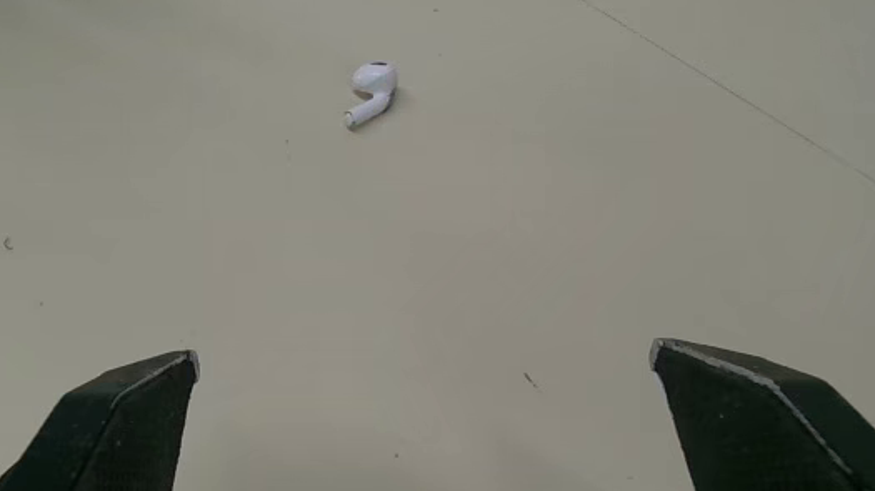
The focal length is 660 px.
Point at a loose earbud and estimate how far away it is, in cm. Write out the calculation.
Location: (374, 85)
Endpoints: (367, 121), (377, 62)
Span in the image = sqrt((377 - 367)^2 + (121 - 62)^2) = 60 px
Physical span: about 2.3 cm
Depth = focal length * physical span / span in the image = 660 * 2.3 / 60 = 25.3 cm
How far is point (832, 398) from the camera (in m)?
0.07
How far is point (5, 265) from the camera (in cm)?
19.3
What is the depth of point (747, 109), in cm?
27.8
